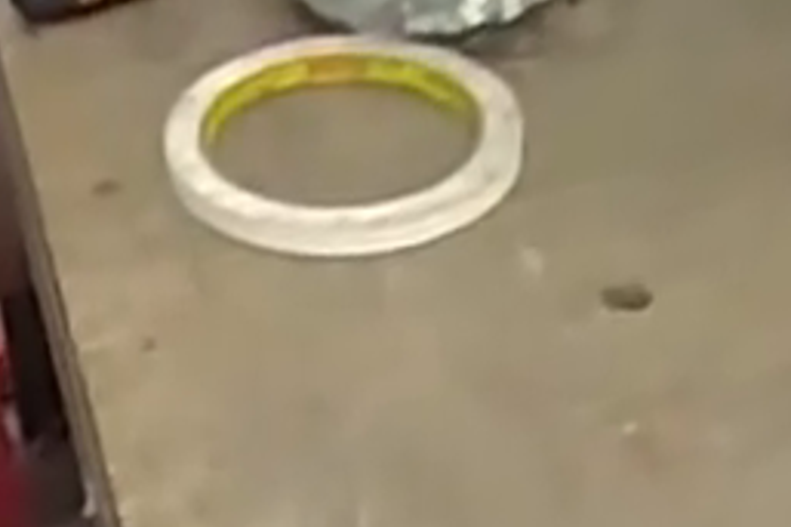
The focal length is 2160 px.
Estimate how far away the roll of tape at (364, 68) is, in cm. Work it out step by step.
Edge pixels: (160, 140), (525, 140)
Actual size ≈ 10.2 cm
Apparent size = 525 - 160 = 365 px
Distance = focal length * actual size / apparent size = 2160 * 10.2 / 365 = 60.4 cm
